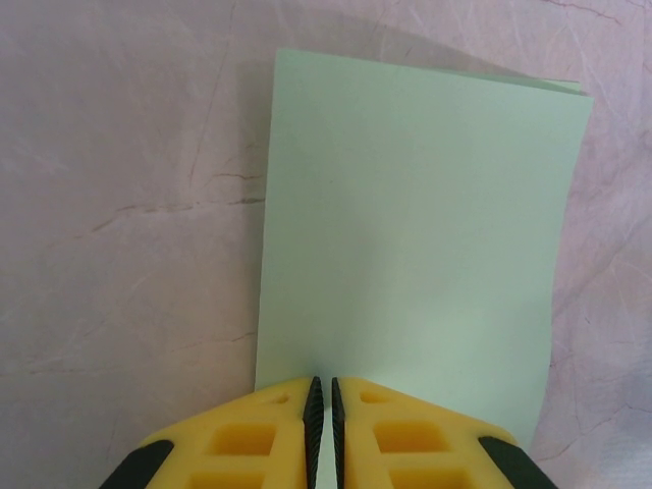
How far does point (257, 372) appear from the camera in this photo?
0.084m

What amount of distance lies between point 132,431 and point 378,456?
0.152 ft

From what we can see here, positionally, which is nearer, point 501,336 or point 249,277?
point 249,277

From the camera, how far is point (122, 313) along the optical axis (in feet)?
0.222

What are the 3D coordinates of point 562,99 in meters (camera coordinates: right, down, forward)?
(0.066, -0.040, 0.107)

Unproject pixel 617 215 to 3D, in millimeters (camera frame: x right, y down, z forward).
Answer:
(104, -11, 138)

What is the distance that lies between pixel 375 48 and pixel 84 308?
70mm

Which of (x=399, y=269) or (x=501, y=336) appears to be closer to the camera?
(x=399, y=269)

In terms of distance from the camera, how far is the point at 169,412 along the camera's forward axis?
7.6 centimetres

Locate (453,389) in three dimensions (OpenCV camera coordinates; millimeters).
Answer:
(40, 43, 118)

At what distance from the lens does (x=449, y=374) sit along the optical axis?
11.5 centimetres

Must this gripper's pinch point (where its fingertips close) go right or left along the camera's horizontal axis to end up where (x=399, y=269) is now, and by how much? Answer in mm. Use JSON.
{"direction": "right", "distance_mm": 18}

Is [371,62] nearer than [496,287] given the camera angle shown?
Yes

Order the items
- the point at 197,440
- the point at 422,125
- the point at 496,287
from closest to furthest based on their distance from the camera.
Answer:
1. the point at 197,440
2. the point at 422,125
3. the point at 496,287

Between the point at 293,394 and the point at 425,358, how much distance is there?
0.045 m

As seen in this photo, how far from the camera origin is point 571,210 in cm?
12.3

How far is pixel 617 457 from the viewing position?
0.199 meters

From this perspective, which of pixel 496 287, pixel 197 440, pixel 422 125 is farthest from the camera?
pixel 496 287

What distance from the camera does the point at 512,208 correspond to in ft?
0.357

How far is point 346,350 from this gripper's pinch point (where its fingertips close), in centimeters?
1.2

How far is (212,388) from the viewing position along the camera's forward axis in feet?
0.261

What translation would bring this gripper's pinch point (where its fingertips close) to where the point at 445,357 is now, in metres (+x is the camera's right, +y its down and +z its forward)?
(0.035, -0.004, 0.020)

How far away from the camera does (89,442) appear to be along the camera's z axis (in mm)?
71

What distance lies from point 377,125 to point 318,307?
0.132 feet

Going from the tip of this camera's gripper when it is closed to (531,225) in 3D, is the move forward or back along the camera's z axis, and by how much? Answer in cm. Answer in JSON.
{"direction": "forward", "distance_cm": 2.2}

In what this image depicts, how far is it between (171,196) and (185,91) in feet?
0.056

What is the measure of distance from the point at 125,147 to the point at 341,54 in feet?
0.137
